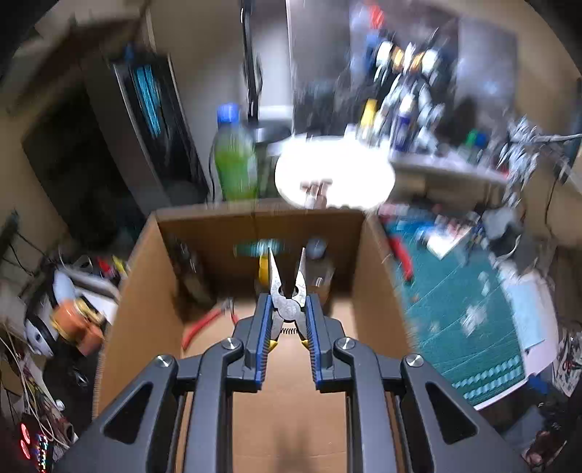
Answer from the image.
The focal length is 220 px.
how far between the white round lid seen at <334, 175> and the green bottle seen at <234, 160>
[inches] 5.6
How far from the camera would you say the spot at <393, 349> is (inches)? 6.9
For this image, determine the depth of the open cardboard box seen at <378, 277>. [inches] 8.6
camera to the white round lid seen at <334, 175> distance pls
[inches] 12.2
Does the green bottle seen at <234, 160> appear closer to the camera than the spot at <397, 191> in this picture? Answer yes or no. Yes
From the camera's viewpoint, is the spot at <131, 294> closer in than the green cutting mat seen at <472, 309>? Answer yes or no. Yes
